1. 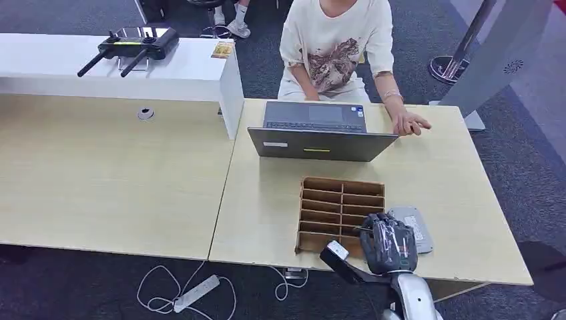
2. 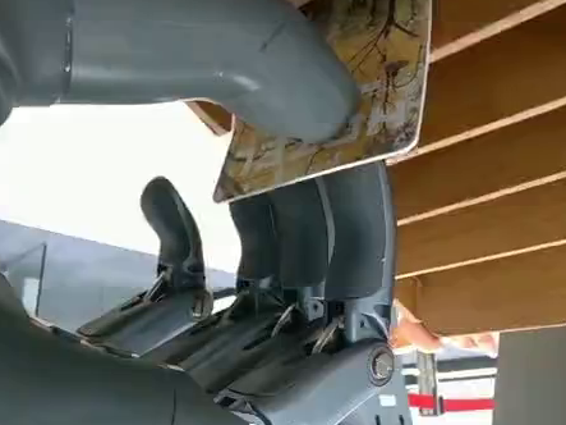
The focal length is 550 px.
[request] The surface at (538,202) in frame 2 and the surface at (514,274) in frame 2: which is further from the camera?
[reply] the surface at (514,274) in frame 2
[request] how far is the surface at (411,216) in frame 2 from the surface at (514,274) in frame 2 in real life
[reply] It's about 52 mm.
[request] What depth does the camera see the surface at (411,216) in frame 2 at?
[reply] Close to 175 mm.
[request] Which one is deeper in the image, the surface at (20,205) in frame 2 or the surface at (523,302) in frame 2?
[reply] I'd go with the surface at (20,205) in frame 2.
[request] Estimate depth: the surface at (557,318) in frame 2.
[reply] It's roughly 180 mm from the lens.
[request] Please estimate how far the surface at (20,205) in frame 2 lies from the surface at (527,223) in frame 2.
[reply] About 395 mm apart.
